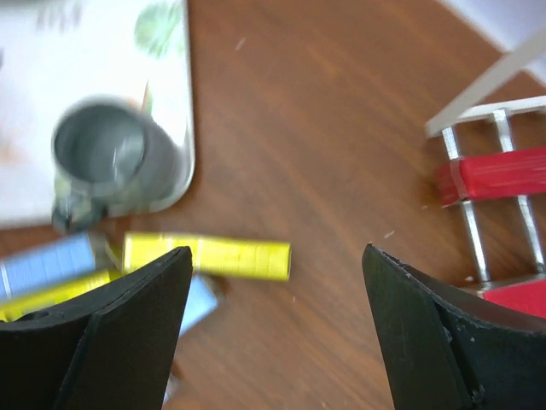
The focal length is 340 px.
Q: Work out how far left or right the yellow box located at (223, 256) is from the claw. Use metres.
A: 0.051 meters left
Q: The leaf-patterned tray located at (69, 51) sits on which side of the fingers, left or right?
A: left
Q: Tell me the along-axis distance from the gripper's tips to the leaf-patterned tray located at (69, 51). Use metres.
A: 0.297 meters
Q: Robot, how far forward along the gripper's axis is the yellow box located at (223, 256) from your fingertips in metres?
A: 0.084 meters
